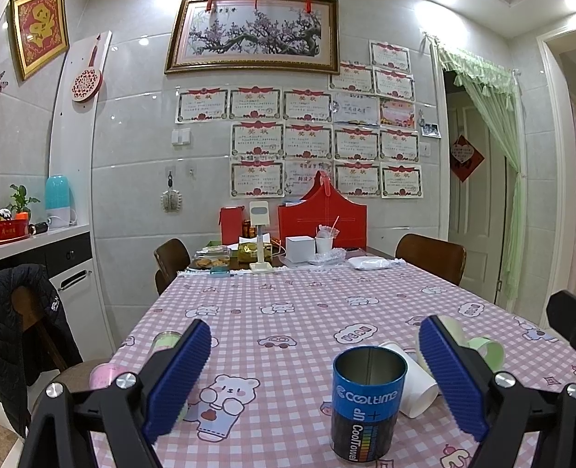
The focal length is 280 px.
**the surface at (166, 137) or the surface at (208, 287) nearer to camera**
The surface at (208, 287) is nearer.

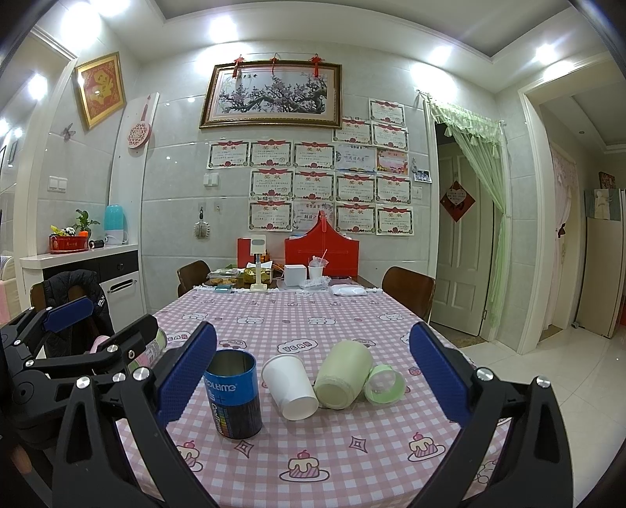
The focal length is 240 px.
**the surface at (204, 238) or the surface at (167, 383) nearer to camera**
The surface at (167, 383) is nearer.

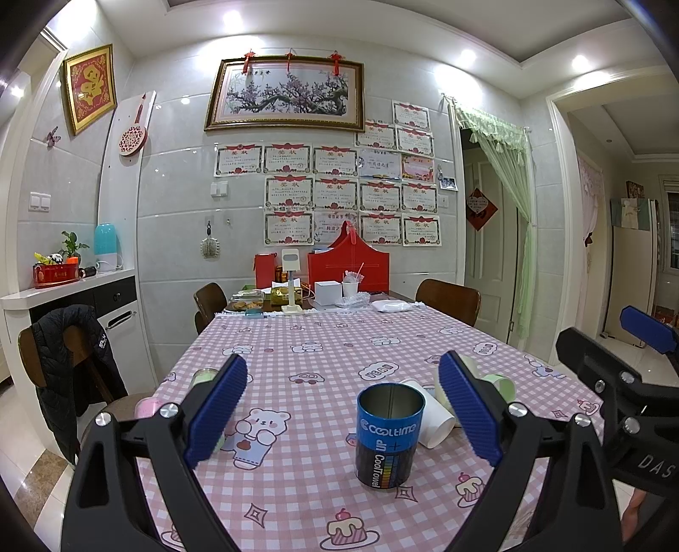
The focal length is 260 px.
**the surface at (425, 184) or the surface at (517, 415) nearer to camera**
The surface at (517, 415) is nearer.

